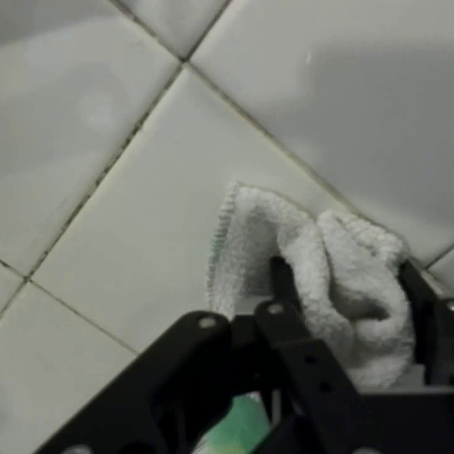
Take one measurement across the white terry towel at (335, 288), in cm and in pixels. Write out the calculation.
Actual size ~ 7.3 cm
Endpoints: (218, 226), (412, 330)
Apparent size = sqrt((412 - 218)**2 + (330 - 226)**2) = 220 px
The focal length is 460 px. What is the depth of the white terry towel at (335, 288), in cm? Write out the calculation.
Depth = focal length * actual size / apparent size = 460 * 7.3 / 220 = 15.3 cm
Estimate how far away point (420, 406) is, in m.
0.092
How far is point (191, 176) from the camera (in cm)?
16.4
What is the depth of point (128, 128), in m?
0.159
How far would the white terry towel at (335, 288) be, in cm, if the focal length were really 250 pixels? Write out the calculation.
Depth = focal length * actual size / apparent size = 250 * 7.3 / 220 = 8.3 cm
